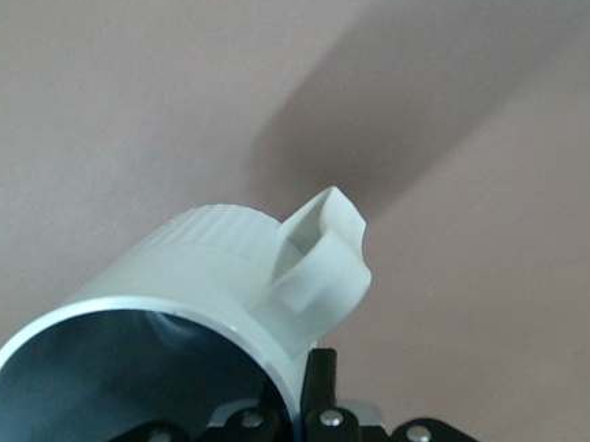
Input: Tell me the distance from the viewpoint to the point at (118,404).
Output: 7.4 inches
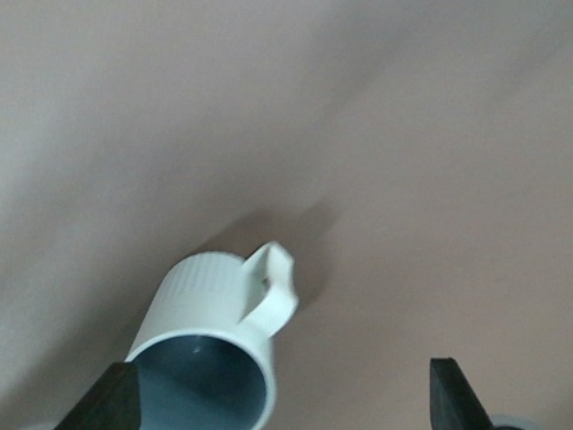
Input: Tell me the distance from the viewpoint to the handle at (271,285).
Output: 10.5 inches
